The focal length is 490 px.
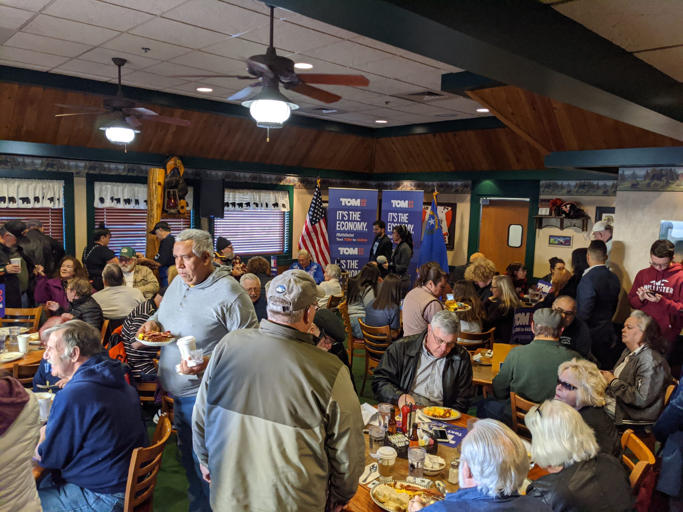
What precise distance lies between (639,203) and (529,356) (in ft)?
13.5

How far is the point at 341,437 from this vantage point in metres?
1.84

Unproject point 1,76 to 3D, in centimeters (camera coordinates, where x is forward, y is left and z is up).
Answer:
(582, 400, 212)

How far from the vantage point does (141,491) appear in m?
2.48

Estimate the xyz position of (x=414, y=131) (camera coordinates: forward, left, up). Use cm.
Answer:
(931, -137, 234)

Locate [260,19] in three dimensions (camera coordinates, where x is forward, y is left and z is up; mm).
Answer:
(3971, 648, 1902)

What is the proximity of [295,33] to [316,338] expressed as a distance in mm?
3154

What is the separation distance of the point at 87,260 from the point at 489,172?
7150mm

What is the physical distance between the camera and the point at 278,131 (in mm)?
9055

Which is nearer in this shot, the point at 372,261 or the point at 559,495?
the point at 559,495

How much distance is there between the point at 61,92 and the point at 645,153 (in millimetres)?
7219

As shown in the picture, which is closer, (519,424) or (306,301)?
(306,301)

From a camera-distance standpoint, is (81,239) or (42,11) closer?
(42,11)

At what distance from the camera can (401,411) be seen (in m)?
2.84

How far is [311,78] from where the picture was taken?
3877mm

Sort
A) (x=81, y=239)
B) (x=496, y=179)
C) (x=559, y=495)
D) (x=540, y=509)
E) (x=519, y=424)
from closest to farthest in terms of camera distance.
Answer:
(x=540, y=509) → (x=559, y=495) → (x=519, y=424) → (x=81, y=239) → (x=496, y=179)

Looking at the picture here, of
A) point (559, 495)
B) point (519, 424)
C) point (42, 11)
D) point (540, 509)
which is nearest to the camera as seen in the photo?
point (540, 509)

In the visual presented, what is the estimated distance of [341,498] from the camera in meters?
1.96

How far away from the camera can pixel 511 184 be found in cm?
953

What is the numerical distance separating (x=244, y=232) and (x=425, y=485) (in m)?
8.36

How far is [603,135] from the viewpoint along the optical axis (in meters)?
5.56

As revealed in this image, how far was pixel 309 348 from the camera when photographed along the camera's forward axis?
73.0 inches

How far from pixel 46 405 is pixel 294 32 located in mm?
3385
